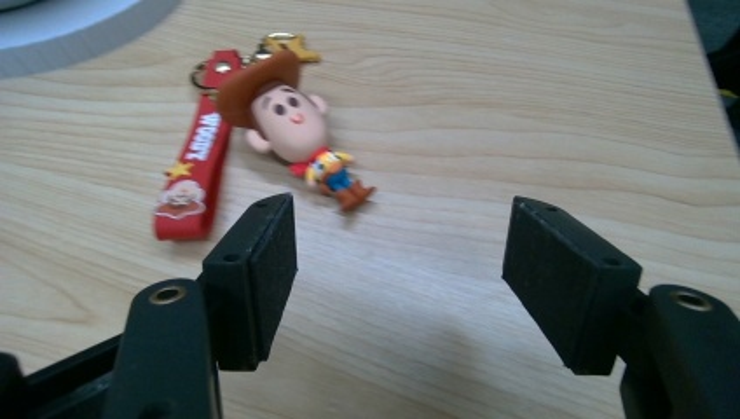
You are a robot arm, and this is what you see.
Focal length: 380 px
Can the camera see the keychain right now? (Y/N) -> Y.
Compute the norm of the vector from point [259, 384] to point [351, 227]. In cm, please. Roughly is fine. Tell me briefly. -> ~6 cm
